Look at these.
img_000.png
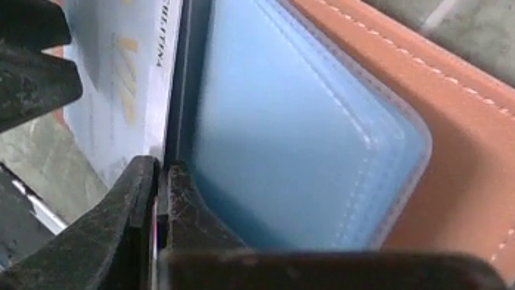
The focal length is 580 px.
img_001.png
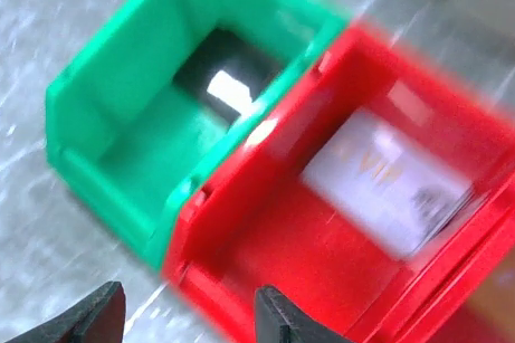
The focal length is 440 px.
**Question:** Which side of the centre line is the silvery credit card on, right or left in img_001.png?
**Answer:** right

